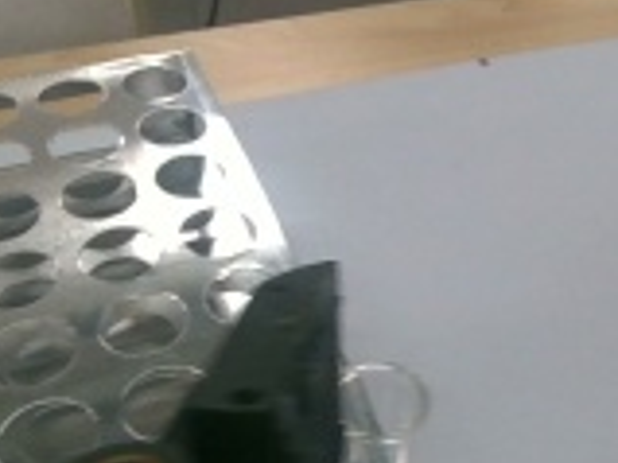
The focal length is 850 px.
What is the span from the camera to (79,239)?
21.1 cm

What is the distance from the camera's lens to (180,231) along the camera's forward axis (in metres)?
0.213

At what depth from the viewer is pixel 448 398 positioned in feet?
0.858

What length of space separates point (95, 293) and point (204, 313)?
0.025m

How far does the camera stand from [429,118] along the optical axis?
375 mm

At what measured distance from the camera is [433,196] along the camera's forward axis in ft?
1.101

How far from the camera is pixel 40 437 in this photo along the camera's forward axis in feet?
0.554

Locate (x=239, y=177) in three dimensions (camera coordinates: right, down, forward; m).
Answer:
(-0.017, -0.014, 0.230)

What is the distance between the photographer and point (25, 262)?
20.6cm

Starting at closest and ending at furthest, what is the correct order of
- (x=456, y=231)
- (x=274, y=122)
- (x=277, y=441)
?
1. (x=277, y=441)
2. (x=456, y=231)
3. (x=274, y=122)

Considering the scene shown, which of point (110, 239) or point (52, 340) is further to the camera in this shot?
point (110, 239)

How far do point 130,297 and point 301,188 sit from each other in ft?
0.502

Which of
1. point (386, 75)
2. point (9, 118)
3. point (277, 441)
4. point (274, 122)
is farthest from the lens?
point (386, 75)

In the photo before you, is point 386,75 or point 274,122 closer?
point 274,122

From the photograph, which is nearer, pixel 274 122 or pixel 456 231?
pixel 456 231

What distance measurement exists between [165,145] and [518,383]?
5.13 inches

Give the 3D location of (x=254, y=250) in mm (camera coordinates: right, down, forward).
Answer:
(-12, 5, 208)

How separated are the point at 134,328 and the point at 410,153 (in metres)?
0.194

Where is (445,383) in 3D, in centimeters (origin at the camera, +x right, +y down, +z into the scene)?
(4.4, 4.9, 26.6)

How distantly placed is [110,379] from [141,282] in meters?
0.028

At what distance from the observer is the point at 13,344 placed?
187 mm

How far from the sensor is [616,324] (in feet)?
0.927

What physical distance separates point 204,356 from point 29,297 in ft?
0.144
